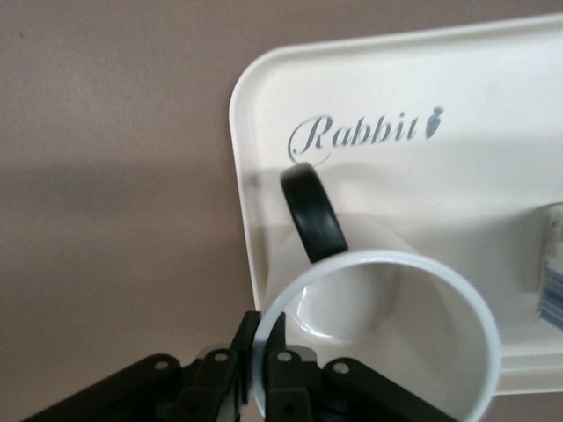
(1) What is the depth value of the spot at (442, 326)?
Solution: About 162 millimetres.
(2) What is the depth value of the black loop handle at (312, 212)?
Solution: About 122 millimetres.
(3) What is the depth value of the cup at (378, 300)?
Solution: About 204 millimetres.
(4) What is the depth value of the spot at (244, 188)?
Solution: About 196 millimetres.
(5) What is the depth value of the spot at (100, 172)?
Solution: About 204 millimetres.
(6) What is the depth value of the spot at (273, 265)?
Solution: About 191 millimetres.
